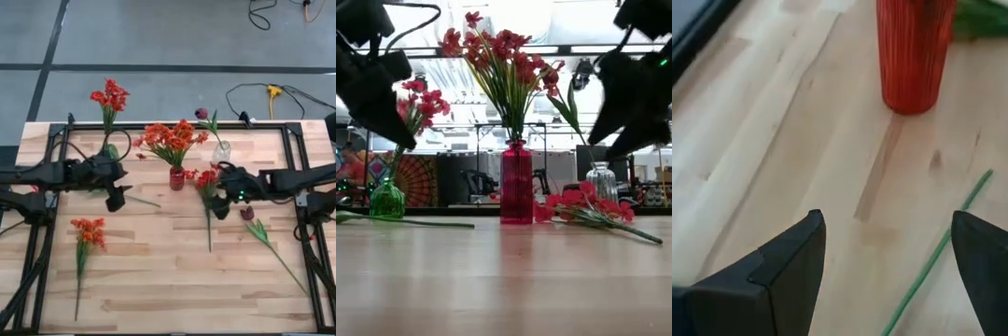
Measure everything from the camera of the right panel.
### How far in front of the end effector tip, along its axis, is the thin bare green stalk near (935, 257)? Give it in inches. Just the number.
3.4

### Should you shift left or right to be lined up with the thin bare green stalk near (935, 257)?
right

